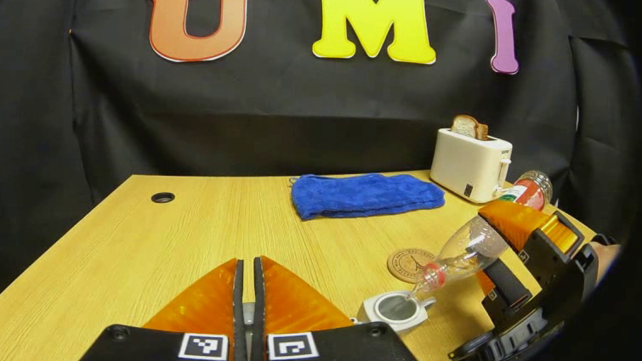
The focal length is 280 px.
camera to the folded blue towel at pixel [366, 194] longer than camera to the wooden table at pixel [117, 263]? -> Yes.
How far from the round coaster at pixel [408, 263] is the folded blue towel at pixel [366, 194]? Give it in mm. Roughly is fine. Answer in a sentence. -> They're about 214 millimeters apart.
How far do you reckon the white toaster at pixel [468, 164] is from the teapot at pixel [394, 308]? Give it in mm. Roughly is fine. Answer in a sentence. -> That's roughly 481 millimeters.
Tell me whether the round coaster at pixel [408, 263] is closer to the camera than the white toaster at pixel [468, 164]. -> Yes.
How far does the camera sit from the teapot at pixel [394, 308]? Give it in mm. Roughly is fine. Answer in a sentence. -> It's about 233 millimeters away.
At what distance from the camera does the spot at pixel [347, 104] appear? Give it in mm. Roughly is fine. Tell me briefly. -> About 655 millimeters.
